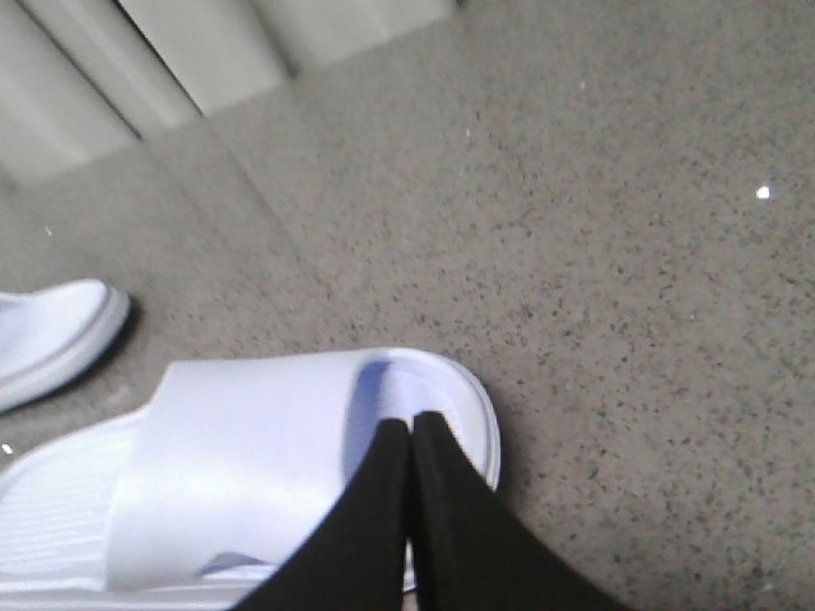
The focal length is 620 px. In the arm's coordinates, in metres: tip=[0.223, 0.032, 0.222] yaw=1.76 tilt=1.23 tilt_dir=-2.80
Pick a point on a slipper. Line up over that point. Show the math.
Slipper: pixel (173, 503)
Going straight down, the gripper lands: below the image
Error right in the image ≈ -0.108 m
Error up in the image ≈ 0.043 m
Image right, in the arm's axes = (cos(yaw), sin(yaw)) = (cos(1.76), sin(1.76)) = (-0.188, 0.982)
Image up, in the arm's axes = (-sin(yaw), cos(yaw)) = (-0.982, -0.188)
Move = error right * image right + error up * image up = -0.108 * (-0.188, 0.982) + 0.043 * (-0.982, -0.188) = (-0.022, -0.114) m
New position = tip + move = (0.223, 0.032) + (-0.022, -0.114) = (0.201, -0.082) m
Length of the move = sqrt((-0.022)^2 + (-0.114)^2) = 0.116 m
Lined up before the move (within 0.02 m)? 0.116 >= 0.02, so no
